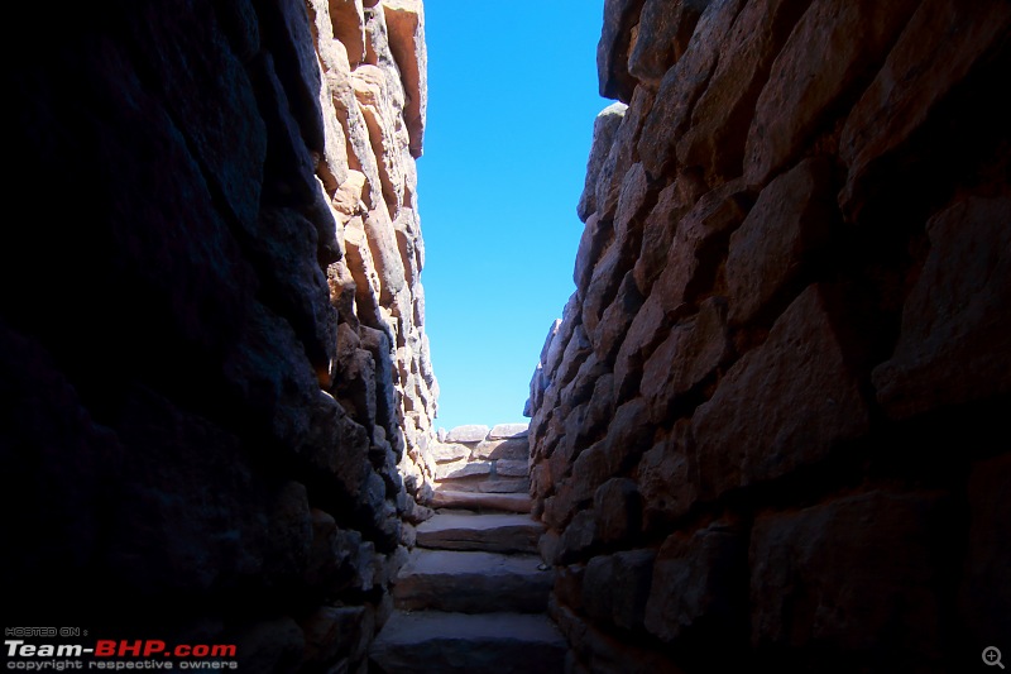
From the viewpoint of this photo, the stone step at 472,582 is 324.8 cm away.
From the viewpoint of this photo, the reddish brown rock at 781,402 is 140.2 cm away.
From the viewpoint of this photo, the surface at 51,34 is 103.0 cm away.
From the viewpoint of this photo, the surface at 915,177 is 118.4 cm away.
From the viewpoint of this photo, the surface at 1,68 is 95.9 cm away.
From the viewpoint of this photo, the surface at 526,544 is 385.6 cm away.
